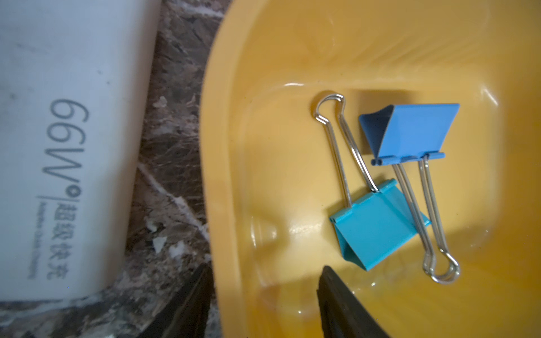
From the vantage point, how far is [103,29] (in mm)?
65

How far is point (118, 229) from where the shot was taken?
0.260 ft

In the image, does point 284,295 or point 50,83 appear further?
point 284,295

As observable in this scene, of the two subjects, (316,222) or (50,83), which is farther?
(316,222)

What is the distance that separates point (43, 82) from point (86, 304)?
0.095m

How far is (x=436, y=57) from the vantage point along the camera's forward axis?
0.389 feet

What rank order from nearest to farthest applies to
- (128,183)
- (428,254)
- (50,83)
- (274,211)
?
(50,83)
(128,183)
(274,211)
(428,254)

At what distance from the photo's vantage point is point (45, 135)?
0.202 feet

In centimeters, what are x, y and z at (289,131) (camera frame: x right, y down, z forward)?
(1.4, -2.0, 11.1)

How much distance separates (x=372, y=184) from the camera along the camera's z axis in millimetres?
125

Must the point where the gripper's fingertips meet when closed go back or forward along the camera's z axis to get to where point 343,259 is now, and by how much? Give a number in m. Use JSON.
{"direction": "forward", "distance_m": 0.031}

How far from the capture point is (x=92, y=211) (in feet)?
0.226

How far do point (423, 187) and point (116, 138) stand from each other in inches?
7.33

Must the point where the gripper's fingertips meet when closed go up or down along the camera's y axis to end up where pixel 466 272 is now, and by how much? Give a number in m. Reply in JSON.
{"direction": "down", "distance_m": 0.028}

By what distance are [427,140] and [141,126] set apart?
15.9 cm

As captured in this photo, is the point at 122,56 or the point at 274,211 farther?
the point at 274,211

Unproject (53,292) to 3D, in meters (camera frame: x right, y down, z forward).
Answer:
(-0.073, 0.040, 0.065)

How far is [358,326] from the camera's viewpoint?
0.193 ft

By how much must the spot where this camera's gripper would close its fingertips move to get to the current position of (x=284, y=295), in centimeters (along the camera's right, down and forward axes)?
(1.2, 2.5, 2.5)

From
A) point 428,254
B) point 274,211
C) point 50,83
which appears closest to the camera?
point 50,83

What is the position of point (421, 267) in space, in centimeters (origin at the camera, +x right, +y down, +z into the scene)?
(12.2, 7.3, 14.8)

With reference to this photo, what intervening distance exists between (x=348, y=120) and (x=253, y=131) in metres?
0.062

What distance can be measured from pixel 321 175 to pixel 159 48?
0.108 m

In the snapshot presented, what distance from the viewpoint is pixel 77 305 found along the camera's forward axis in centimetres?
9.1

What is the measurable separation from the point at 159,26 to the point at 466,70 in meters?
0.205

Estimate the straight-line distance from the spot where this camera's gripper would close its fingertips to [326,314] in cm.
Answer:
3.1

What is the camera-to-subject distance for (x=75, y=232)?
6.7 cm
